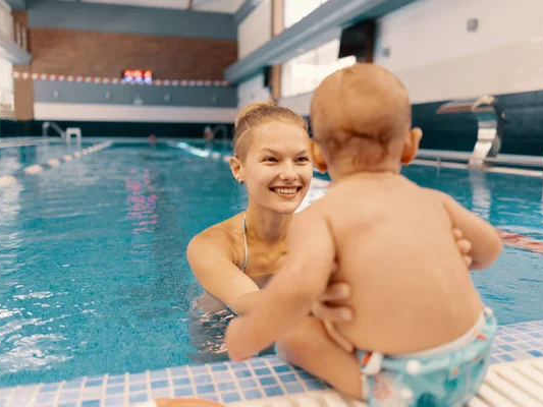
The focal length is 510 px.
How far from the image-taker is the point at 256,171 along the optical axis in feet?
6.62

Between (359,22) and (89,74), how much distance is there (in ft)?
53.7

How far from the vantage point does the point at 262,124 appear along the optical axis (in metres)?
2.06

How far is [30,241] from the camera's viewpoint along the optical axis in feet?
13.0

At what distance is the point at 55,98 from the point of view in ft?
81.8

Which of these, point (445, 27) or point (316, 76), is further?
point (316, 76)

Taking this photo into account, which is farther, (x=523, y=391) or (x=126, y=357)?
(x=126, y=357)

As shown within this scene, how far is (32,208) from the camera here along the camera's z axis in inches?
216

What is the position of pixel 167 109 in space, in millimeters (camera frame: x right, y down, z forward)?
(-5370, -4871, 26605)

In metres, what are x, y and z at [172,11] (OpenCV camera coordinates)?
(-4.99, -9.69, 25.98)

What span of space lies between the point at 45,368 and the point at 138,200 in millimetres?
4252

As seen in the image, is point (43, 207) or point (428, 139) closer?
point (43, 207)

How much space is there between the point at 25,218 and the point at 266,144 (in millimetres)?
3715

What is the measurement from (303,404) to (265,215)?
3.54 ft

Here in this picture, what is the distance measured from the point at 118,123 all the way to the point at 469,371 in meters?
26.8

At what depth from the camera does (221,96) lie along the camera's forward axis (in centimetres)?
2744

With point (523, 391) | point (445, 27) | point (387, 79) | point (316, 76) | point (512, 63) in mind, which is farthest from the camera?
point (316, 76)

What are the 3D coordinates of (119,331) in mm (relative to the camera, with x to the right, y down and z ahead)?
(-691, 582, 2345)

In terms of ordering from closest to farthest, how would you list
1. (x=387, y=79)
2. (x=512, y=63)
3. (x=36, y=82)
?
(x=387, y=79) < (x=512, y=63) < (x=36, y=82)

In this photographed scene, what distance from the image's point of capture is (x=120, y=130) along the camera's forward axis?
1040 inches

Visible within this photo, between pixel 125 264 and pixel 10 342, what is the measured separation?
1.26 m

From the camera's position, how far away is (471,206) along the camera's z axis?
5.53 metres

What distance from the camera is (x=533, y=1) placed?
8494mm
